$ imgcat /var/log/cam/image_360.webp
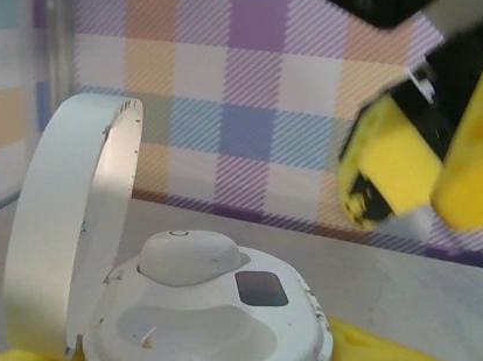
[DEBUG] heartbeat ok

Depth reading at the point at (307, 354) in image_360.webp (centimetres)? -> ~6.4 centimetres
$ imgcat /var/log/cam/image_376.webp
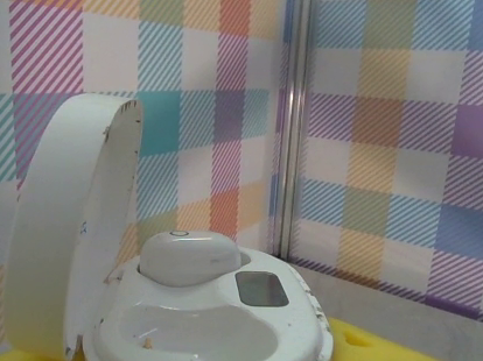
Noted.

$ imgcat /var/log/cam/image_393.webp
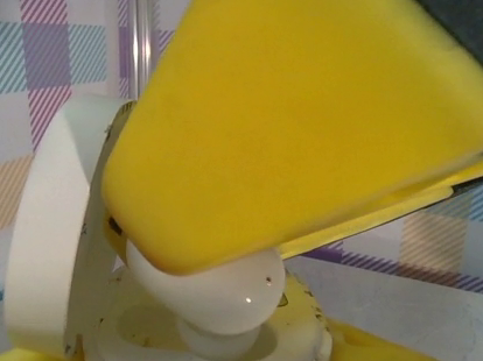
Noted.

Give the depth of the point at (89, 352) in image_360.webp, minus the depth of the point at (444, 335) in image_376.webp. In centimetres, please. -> -65.2 centimetres
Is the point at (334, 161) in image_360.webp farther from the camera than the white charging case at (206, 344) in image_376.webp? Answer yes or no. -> Yes
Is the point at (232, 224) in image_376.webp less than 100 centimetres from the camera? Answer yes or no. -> Yes
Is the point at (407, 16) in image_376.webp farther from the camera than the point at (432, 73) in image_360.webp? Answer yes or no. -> Yes
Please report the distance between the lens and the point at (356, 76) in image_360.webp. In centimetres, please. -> ~69.0 centimetres
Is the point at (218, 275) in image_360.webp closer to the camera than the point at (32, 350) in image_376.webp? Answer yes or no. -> No
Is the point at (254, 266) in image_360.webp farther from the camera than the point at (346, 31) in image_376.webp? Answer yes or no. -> No
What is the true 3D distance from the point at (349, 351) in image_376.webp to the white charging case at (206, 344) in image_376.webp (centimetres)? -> ~2.3 centimetres
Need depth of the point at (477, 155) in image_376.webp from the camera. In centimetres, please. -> ~80.2 centimetres
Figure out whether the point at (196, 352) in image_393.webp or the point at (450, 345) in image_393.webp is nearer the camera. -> The point at (196, 352) in image_393.webp
